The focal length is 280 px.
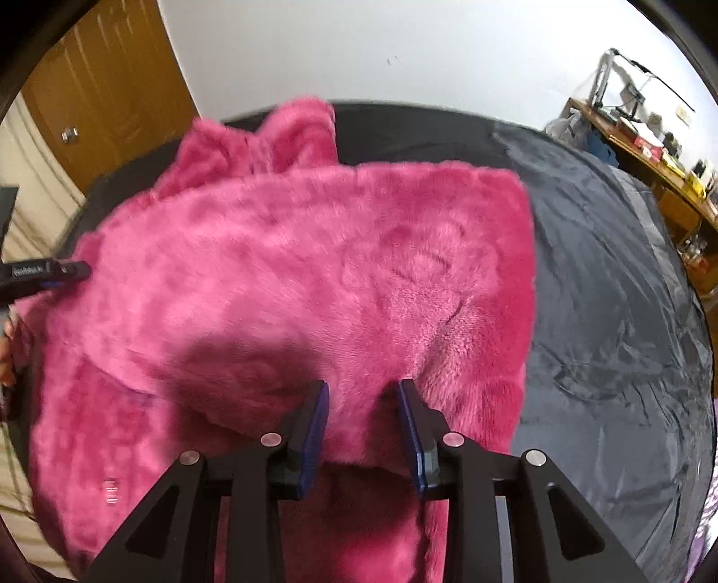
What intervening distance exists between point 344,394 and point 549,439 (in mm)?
121

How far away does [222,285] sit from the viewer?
13.0 cm

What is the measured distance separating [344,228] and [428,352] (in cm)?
7.6

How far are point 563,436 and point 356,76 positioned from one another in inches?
55.90

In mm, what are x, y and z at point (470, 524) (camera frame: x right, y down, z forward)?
(23, 46, 43)

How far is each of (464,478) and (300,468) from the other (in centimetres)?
4.4

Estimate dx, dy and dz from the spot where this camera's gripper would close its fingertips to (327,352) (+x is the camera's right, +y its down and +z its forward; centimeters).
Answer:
(-1.7, -1.8, -1.3)

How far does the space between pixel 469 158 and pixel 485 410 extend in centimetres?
24.3

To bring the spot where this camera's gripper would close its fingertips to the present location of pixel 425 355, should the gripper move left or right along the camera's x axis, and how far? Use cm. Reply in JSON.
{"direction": "right", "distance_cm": 2.4}

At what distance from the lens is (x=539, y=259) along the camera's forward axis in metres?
0.175

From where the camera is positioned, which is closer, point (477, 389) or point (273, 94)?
point (477, 389)

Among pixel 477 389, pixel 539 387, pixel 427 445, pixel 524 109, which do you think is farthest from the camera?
pixel 524 109

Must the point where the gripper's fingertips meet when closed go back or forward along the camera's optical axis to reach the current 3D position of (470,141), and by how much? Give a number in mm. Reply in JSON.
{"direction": "forward", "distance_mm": 121}

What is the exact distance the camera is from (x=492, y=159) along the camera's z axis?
9.18 inches

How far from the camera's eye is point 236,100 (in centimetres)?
106.9

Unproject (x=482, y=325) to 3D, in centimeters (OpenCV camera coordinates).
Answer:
(5.1, 0.7, 11.4)

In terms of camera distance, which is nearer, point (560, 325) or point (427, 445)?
point (427, 445)

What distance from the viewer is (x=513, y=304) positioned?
11.8cm

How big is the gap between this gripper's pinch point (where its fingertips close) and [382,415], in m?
0.020

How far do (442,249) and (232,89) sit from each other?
1.636 metres

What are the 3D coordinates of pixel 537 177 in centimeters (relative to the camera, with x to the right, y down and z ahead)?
(17.7, -13.6, 21.9)

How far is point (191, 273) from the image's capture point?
13.1cm

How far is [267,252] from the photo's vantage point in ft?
0.445

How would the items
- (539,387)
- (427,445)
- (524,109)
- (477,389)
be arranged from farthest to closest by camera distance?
(524,109) → (539,387) → (477,389) → (427,445)

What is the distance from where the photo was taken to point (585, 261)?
17.1cm

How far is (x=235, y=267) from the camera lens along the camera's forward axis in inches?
5.25

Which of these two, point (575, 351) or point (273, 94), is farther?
point (273, 94)
